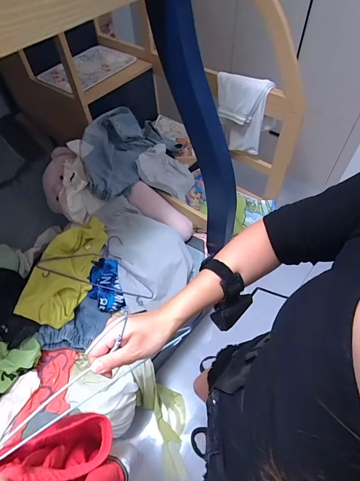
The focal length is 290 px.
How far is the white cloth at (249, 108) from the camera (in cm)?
119.5
